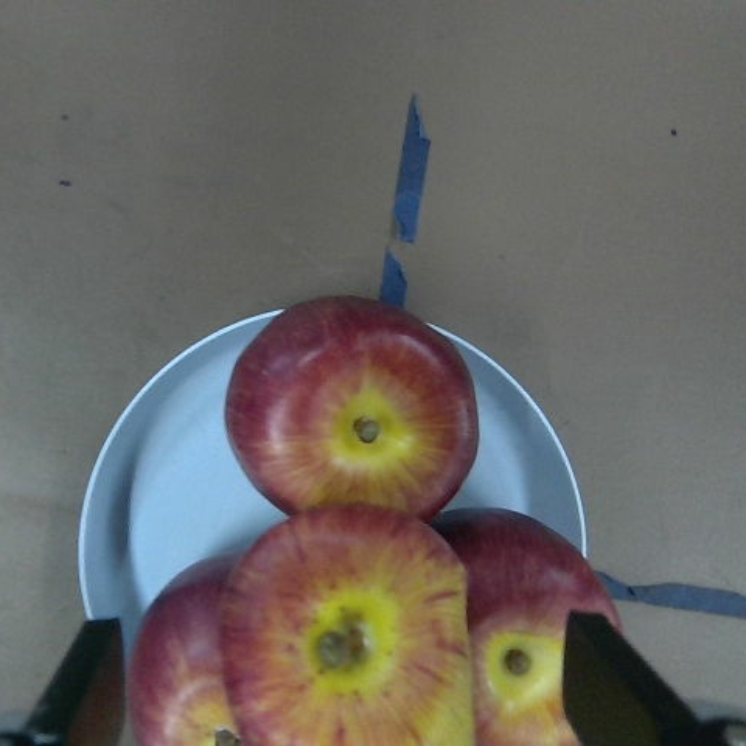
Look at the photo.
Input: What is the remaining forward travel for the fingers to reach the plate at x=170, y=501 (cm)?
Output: Roughly 11.3 centimeters.
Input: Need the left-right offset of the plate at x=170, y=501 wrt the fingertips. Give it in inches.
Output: Roughly 2.2 inches to the left.
